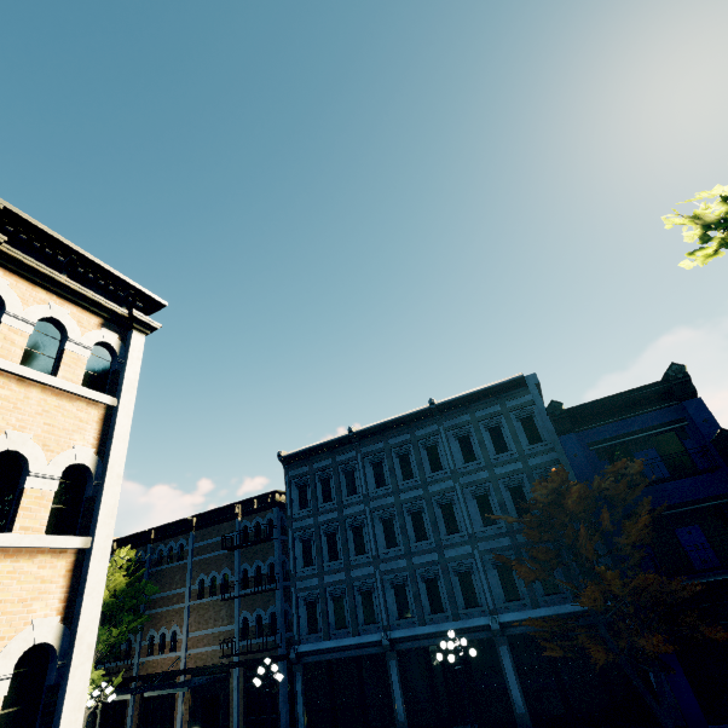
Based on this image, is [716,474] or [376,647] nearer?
[716,474]

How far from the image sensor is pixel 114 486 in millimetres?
6791

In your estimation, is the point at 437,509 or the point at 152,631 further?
the point at 152,631

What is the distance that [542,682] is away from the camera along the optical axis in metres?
15.0

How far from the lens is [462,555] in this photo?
17.8 m

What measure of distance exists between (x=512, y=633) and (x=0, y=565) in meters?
17.3

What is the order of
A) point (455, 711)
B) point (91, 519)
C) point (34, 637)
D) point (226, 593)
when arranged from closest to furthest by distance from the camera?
point (34, 637) < point (91, 519) < point (455, 711) < point (226, 593)

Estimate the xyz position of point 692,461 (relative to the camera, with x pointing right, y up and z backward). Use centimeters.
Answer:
(1304, -389, -1542)

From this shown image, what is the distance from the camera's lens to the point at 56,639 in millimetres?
5448

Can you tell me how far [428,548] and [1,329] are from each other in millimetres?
17891

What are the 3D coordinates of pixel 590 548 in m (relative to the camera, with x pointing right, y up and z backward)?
(7.77, -6.34, -13.31)

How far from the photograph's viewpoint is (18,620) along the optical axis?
518 cm

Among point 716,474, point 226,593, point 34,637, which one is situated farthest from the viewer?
point 226,593

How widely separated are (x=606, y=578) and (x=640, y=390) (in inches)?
312

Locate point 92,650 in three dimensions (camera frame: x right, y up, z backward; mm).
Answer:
(-3967, -4189, -5665)

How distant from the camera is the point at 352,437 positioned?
22.3 m

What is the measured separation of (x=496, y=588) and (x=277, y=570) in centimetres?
1240

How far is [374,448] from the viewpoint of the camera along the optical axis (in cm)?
2202

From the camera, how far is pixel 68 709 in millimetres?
5191

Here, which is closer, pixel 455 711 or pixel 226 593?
pixel 455 711

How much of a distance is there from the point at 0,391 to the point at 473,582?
18076mm

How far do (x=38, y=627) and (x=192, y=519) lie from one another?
78.5 feet

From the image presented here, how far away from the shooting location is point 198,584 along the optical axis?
2476cm
